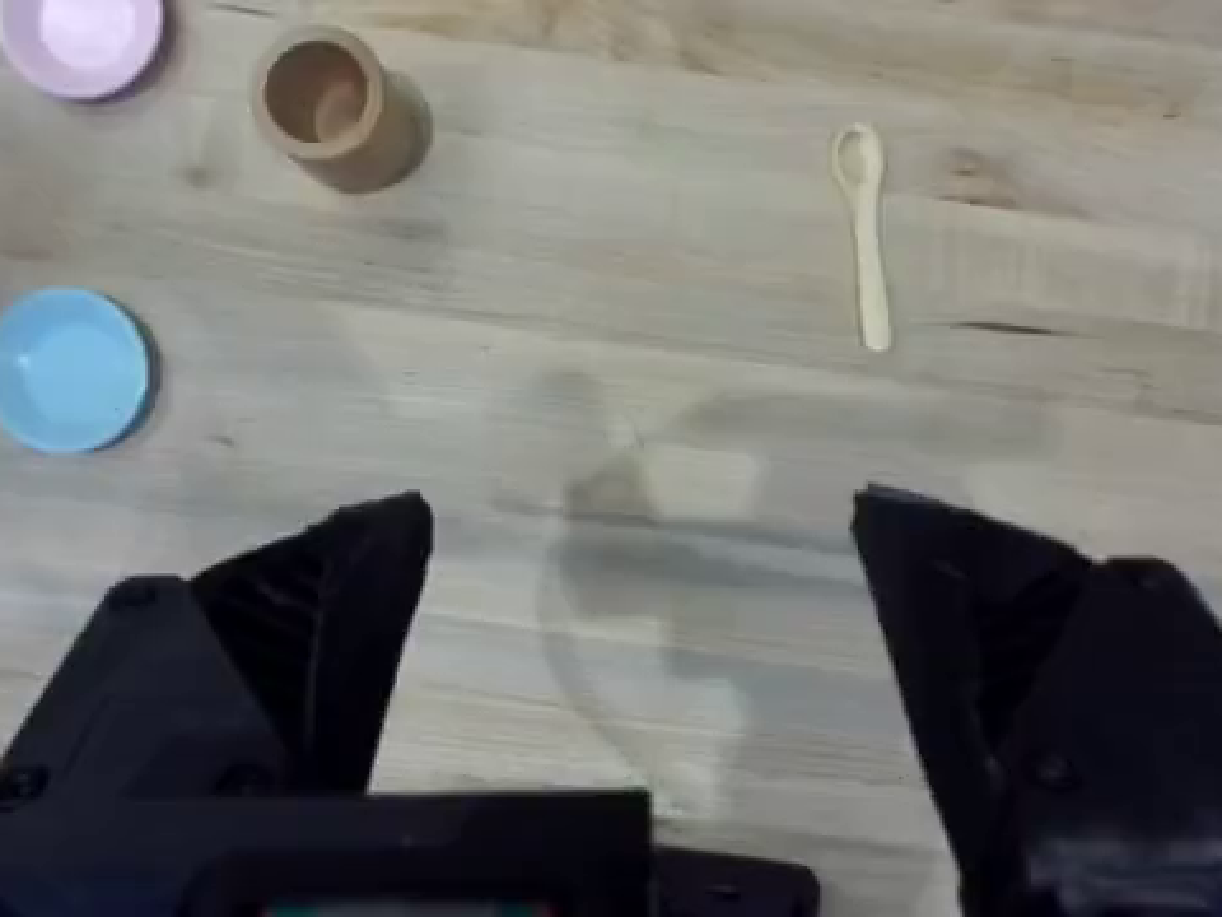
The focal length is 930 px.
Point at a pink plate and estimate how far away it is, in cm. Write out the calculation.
Position in the image: (77, 42)
Edges: (3, 49), (156, 49)
Apparent size = 156 - 3 = 153 px
Actual size: about 7.3 cm
Depth = focal length * actual size / apparent size = 930 * 7.3 / 153 = 44.4 cm
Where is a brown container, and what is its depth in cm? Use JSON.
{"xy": [344, 115], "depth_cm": 44.0}
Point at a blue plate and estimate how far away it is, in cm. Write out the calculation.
Position in the image: (67, 347)
Edges: (66, 289), (66, 452)
Apparent size = 452 - 289 = 163 px
Actual size: about 7.8 cm
Depth = focal length * actual size / apparent size = 930 * 7.8 / 163 = 44.5 cm
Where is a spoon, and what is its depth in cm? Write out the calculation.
Position in the image: (859, 149)
Edges: (857, 123), (867, 347)
Apparent size = sqrt((867 - 857)^2 + (347 - 123)^2) = 224 px
Actual size: about 11.1 cm
Depth = focal length * actual size / apparent size = 930 * 11.1 / 224 = 46.1 cm
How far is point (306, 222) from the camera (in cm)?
45.5
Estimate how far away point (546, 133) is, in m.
0.456
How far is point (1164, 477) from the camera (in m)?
0.463
